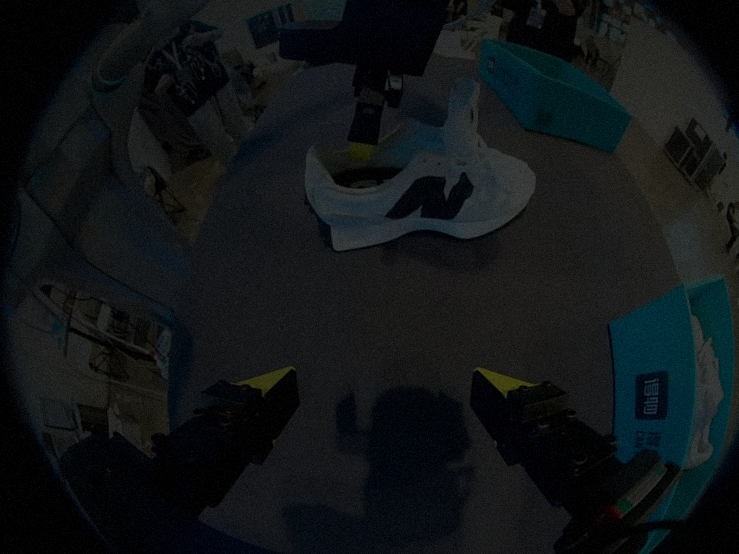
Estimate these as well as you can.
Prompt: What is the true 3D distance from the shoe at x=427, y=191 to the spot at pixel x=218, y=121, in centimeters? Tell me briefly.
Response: 168.3 centimetres or so.

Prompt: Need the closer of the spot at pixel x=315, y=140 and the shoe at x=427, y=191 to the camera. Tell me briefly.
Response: The shoe at x=427, y=191, I think.

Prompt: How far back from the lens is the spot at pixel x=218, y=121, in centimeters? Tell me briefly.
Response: Maybe 102.8 centimetres.

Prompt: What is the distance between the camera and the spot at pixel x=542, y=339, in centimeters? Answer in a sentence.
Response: It's 22.9 centimetres away.

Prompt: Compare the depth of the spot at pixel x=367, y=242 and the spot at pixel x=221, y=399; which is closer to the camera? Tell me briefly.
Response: the spot at pixel x=221, y=399

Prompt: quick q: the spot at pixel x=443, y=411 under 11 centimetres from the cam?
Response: no

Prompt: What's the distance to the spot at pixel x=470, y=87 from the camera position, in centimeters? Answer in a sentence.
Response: I'd say 15.0 centimetres.

